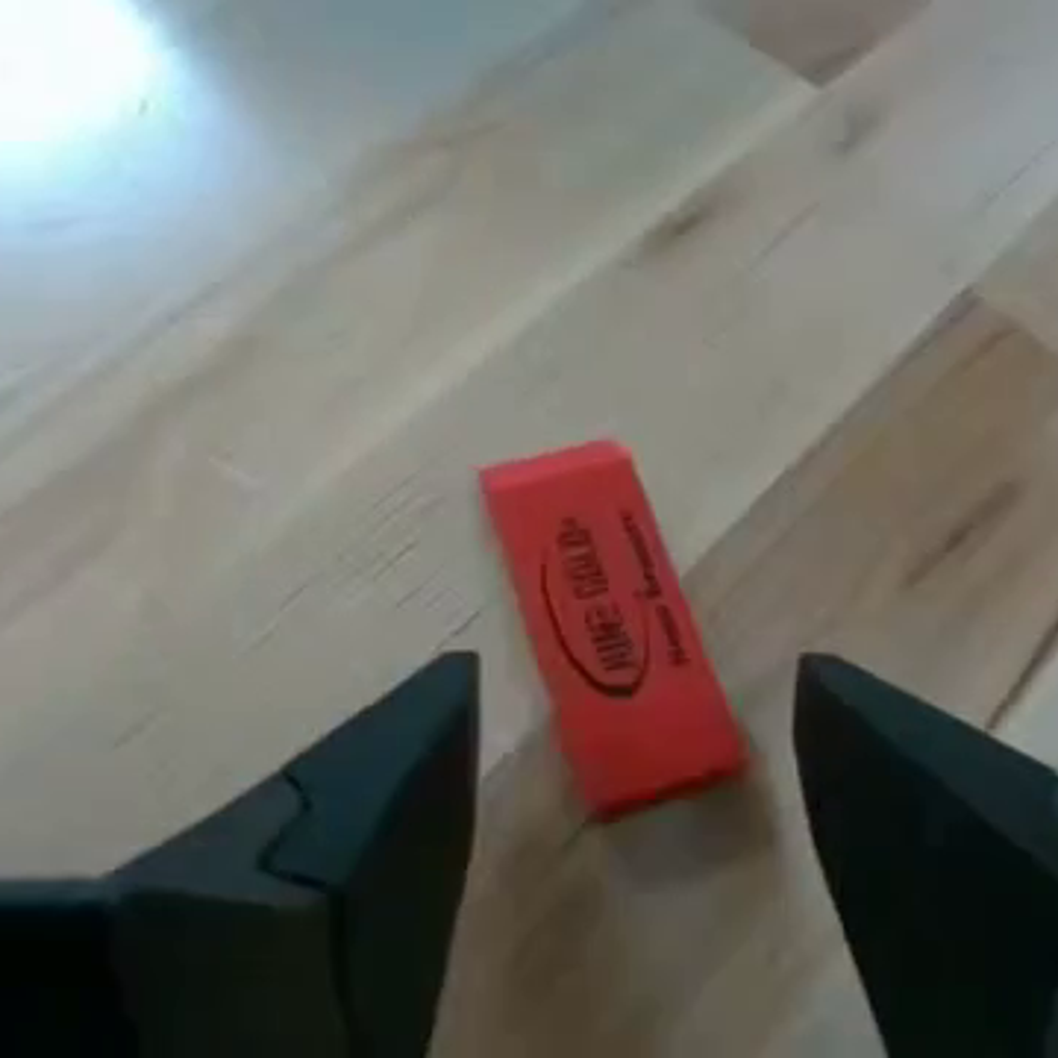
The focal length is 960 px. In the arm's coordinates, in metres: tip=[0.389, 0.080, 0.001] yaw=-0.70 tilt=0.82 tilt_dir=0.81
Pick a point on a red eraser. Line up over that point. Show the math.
Red eraser: pixel (650, 736)
Where the gripper would land: (641, 732)
Error right in the image ≈ 0.001 m
Error up in the image ≈ -0.001 m
Image right, in the arm's axes = (cos(yaw), sin(yaw)) = (cos(-0.70), sin(-0.70)) = (0.765, -0.644)
Image up, in the arm's axes = (-sin(yaw), cos(yaw)) = (0.644, 0.765)
Move = error right × image right + error up × image up = 0.001 × (0.765, -0.644) + (-0.001) × (0.644, 0.765) = (0.000, -0.001) m
New position = tip + move = (0.389, 0.080) + (0.000, -0.001) = (0.389, 0.079) m
Length of the move = √(0.000² + (-0.001)²) = 0.001 m
Lined up before moving (within 0.02 m)? 0.001 < 0.02, so yes
